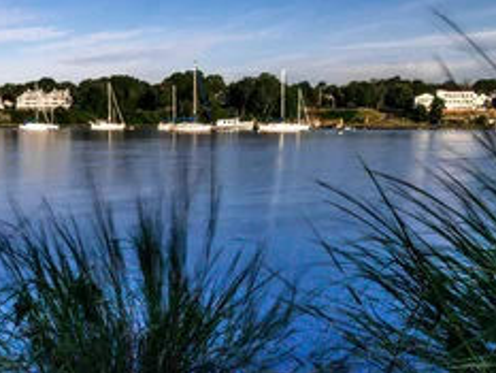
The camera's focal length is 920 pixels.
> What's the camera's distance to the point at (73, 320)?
It's roughly 274.1 centimetres from the lens.
